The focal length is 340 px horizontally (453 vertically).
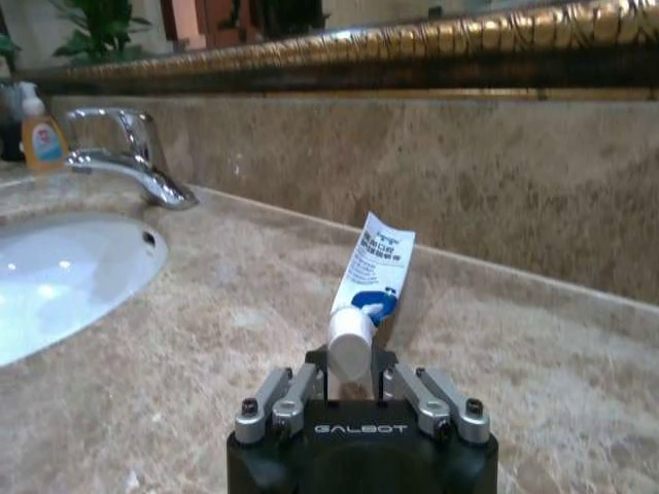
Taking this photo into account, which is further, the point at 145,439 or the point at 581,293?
the point at 581,293

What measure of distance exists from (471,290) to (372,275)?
0.099 m

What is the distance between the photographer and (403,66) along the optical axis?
0.349 m

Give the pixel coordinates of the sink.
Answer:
(61, 284)

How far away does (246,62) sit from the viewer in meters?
0.475

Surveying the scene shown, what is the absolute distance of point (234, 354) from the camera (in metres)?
0.264

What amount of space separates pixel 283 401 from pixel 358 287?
0.151 meters

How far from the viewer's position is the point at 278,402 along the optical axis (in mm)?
132

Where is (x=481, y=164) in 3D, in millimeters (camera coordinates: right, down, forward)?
(146, -67, 330)

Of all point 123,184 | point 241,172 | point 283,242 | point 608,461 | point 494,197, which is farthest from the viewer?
point 123,184

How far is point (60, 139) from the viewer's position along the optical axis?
2.892 feet

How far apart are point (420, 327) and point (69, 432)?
10.00 inches

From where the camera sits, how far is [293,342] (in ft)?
0.895

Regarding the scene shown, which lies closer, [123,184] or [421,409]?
[421,409]

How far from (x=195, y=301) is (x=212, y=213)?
0.716 ft

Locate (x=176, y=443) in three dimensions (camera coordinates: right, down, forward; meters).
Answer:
(-0.095, 0.086, 0.204)

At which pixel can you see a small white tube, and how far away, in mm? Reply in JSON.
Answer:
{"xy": [372, 286], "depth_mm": 278}

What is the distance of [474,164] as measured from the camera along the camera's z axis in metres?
0.333

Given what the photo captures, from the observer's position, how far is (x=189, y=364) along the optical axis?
0.849 ft
